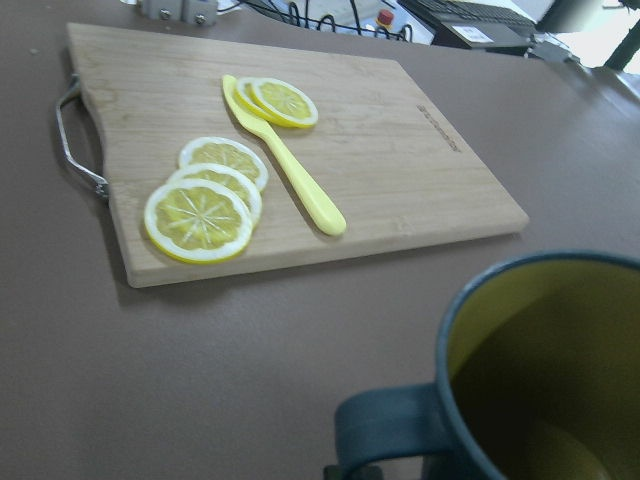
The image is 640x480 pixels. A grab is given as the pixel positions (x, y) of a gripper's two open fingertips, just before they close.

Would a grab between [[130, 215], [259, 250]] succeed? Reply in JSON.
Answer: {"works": true}

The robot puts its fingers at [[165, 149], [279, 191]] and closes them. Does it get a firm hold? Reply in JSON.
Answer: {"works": false, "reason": "slips"}

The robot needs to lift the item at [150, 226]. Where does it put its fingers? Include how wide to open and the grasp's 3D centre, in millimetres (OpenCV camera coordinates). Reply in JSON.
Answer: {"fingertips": [[138, 188], [270, 239]], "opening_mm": 81, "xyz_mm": [-67, -17, 271]}

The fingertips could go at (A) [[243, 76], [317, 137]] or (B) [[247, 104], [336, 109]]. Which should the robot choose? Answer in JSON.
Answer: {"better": "A", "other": "finger_hits_object"}

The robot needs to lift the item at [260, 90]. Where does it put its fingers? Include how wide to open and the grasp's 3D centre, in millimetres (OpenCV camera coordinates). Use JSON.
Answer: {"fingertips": [[223, 89], [322, 126]], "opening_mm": 81, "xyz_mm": [-37, -106, 368]}

